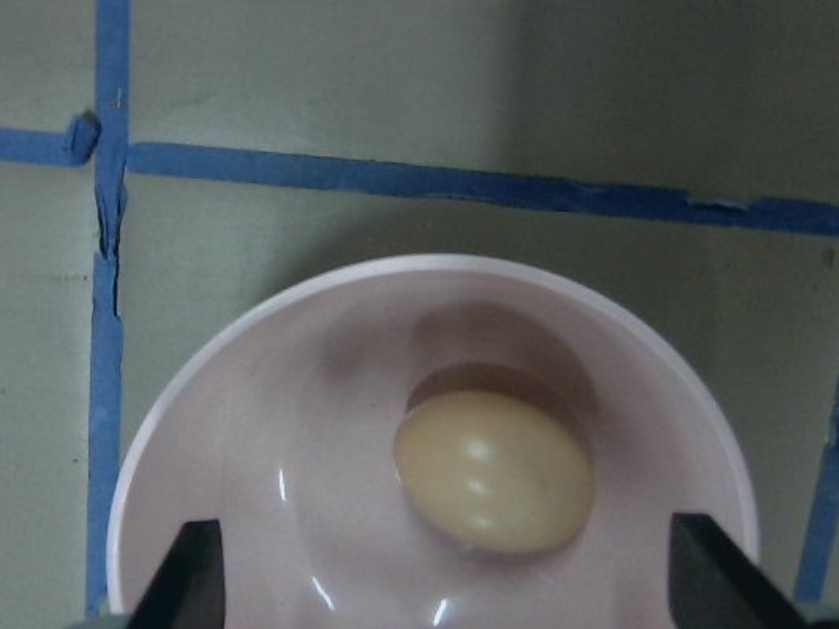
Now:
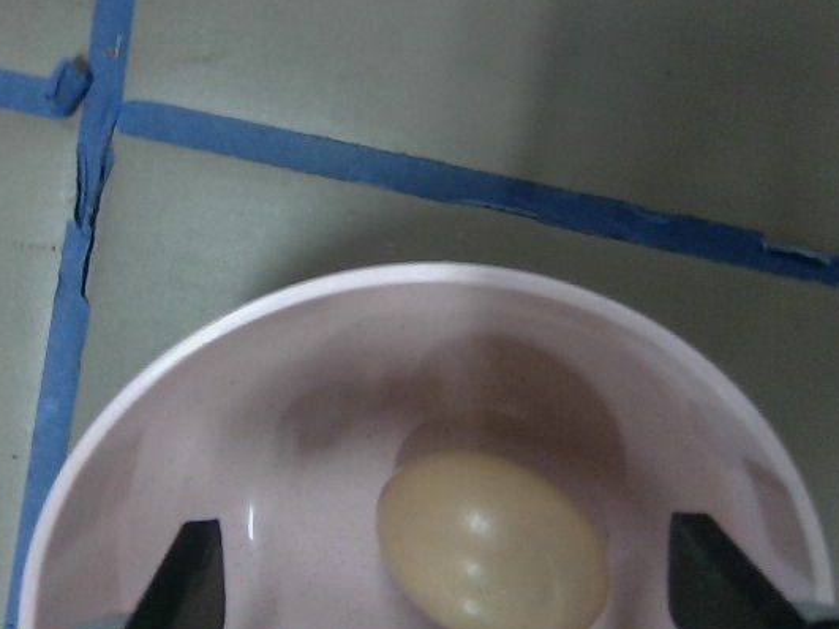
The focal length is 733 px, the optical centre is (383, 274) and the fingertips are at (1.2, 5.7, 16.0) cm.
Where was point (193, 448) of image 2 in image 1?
[226, 433]
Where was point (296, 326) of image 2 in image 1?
[298, 319]
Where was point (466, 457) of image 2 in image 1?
[465, 398]
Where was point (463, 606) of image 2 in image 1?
[476, 521]
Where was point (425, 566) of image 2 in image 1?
[439, 493]
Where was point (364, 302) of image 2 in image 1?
[351, 294]
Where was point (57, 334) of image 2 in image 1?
[98, 351]
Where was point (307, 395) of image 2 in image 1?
[317, 374]
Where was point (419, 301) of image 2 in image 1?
[399, 286]
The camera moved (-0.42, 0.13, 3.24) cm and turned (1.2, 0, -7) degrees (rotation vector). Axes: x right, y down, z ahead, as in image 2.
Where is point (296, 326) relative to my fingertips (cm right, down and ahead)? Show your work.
In image 1: (298, 319)
Lens distortion: small
With the camera's turn undone = (298, 319) rotated by (-1.2, 0, 7) degrees = (292, 324)
Disparity in x = 292 - 296 = -4 px, too small to triangulate
Estimated depth ≈ 16.7 cm
Right of the camera = (x - centre x) * depth / focal length = (296 - 383) * 16.7 / 733 = -2.0 cm
Down from the camera = (y - centre y) * depth / focal length = (326 - 274) * 16.7 / 733 = 1.2 cm
Offset = (right, down, depth) - fingertips = (-2.0, 1.2, 16.7) - (1.2, 5.7, 16.0) = (-3.2, -4.5, 0.7) cm
Is that point where the fingertips would close? no
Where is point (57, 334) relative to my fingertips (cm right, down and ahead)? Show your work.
In image 1: (98, 351)
Lens distortion: small
With the camera's turn undone = (98, 351) rotated by (-1.2, 0, 7) degrees = (89, 331)
Disparity in x = 89 - 57 = 32 px
Pixels from centre = 89 - 383 = -294 px
Depth = (focal length * move right - pixels from centre * move ahead) / disparity = (733 * (-0.42) - (-294) * 3.24) / 32 = (-307.86 - (-952.56)) / 32 = 644.7 / 32 = 20.1 cm
Right of the camera = (x - centre x) * depth / focal length = (57 - 383) * 20.1 / 733 = -8.9 cm
Down from the camera = (y - centre y) * depth / focal length = (334 - 274) * 20.1 / 733 = 1.6 cm
Offset = (right, down, depth) - fingertips = (-8.9, 1.6, 20.1) - (1.2, 5.7, 16.0) = (-10.1, -4.1, 4.1) cm
Is that point where the fingertips would close? no
